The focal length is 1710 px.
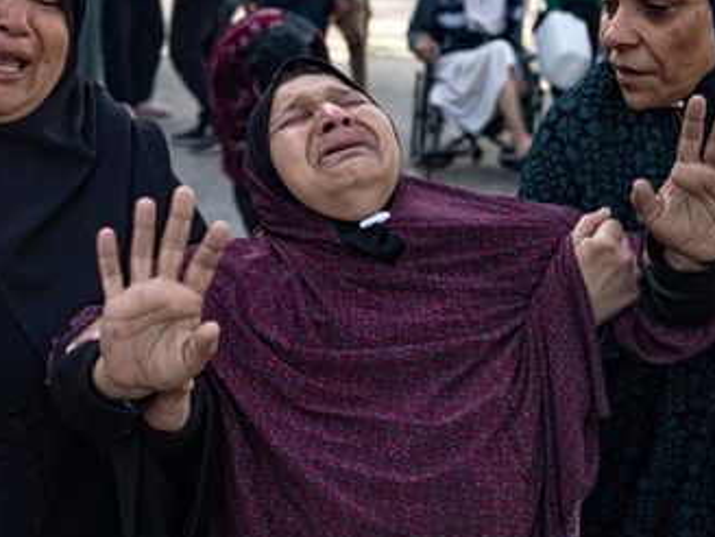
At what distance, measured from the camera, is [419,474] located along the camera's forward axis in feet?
7.05

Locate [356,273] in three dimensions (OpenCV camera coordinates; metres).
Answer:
(0.00, 0.01, 2.22)

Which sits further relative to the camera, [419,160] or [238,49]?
[419,160]

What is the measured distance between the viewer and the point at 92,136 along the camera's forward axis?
2425 millimetres

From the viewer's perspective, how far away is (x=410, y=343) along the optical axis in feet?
7.14

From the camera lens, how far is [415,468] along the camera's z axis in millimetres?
2156

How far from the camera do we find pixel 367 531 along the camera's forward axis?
2.16 m

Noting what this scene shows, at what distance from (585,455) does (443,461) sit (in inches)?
8.9

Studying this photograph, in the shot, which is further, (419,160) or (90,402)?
(419,160)

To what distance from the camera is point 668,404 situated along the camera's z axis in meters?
2.48

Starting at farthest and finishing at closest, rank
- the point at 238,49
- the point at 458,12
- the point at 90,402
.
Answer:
the point at 458,12 → the point at 238,49 → the point at 90,402

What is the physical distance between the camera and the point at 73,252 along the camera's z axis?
7.66ft

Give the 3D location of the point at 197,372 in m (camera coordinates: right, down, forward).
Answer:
(-0.19, 0.12, 2.05)

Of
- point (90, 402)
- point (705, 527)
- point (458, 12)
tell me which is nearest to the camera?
point (90, 402)

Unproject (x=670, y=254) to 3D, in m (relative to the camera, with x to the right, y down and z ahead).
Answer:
(0.40, -0.02, 2.16)

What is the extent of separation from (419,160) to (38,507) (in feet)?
25.6

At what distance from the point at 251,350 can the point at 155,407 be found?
17 centimetres

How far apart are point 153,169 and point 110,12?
8.39m

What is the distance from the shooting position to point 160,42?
1098cm

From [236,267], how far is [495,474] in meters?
0.44

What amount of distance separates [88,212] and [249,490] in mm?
460

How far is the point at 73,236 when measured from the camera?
2.34 m
